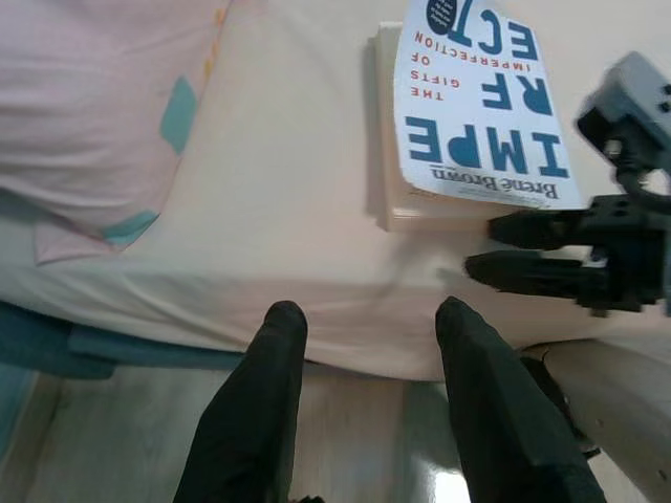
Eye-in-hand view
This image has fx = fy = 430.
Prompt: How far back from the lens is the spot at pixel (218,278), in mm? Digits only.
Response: 290

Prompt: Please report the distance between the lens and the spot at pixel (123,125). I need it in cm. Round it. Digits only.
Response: 24

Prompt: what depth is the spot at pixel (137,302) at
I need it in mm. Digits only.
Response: 308

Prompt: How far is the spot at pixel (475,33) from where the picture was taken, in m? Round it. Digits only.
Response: 0.33

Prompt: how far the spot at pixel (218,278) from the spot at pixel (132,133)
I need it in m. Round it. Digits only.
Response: 0.10

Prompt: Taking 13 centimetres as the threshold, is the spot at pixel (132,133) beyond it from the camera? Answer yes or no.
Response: Yes.

